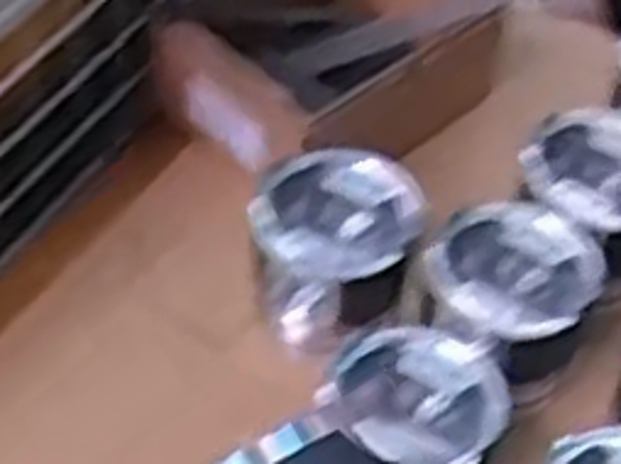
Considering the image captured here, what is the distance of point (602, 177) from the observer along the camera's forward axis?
984 mm

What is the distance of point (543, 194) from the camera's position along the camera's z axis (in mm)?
921

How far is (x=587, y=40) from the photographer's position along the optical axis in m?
1.086

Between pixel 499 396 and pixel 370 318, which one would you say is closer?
pixel 499 396

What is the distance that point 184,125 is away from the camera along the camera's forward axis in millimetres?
1029

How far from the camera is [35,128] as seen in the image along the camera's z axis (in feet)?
3.126

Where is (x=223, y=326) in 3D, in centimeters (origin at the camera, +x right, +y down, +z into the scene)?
(-5.6, 6.0, 96.2)

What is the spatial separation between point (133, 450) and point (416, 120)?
0.303 m

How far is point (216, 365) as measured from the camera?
957 mm

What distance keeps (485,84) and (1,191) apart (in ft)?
1.125

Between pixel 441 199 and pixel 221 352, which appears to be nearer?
pixel 221 352

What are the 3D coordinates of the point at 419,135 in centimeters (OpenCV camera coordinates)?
(7.6, -6.7, 105.1)

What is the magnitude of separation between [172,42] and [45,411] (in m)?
0.261

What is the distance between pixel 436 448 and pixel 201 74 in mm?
308

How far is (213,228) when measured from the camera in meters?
1.008

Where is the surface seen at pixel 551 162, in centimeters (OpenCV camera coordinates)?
(15.3, -4.4, 95.7)

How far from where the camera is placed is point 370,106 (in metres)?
1.030

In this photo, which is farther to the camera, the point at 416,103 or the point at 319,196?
the point at 416,103

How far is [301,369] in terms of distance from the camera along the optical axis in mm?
960

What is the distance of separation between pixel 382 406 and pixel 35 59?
0.302m

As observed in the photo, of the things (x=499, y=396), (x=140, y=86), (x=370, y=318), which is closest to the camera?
(x=499, y=396)

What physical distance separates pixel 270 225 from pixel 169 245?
0.376ft

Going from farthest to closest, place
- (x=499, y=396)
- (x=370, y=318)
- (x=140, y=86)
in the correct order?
(x=140, y=86)
(x=370, y=318)
(x=499, y=396)
